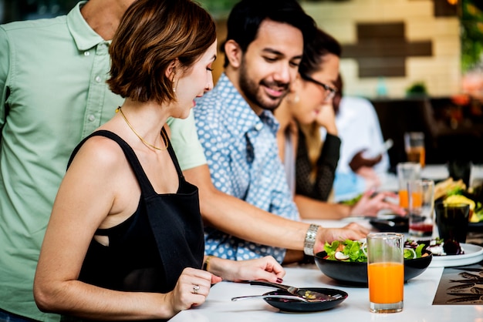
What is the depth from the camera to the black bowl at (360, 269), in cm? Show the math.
Opposite edges: (314, 261), (431, 262)
Real span parallel to the image plane ≈ 23.6 cm
Apparent span = √((431 - 314)² + (262 - 261)²) = 117 px
Focal length ≈ 1000 px
Depth = focal length × real span / apparent span = 1000 × 23.6 / 117 = 201.7 cm
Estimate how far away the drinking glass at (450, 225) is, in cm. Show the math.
Opposite edges: (459, 204), (459, 242)
Real span parallel to the image plane ≈ 9.4 cm
Apparent span = 242 - 204 = 38 px
Depth = focal length × real span / apparent span = 1000 × 9.4 / 38 = 247.4 cm
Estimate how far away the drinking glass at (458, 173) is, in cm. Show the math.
Opposite edges: (467, 160), (467, 187)
Real span parallel to the image plane ≈ 9.1 cm
Apparent span = 187 - 160 = 27 px
Depth = focal length × real span / apparent span = 1000 × 9.1 / 27 = 337.0 cm
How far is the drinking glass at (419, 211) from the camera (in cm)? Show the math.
Opposite edges: (421, 179), (421, 236)
Real span parallel to the image plane ≈ 14.8 cm
Apparent span = 236 - 179 = 57 px
Depth = focal length × real span / apparent span = 1000 × 14.8 / 57 = 259.6 cm
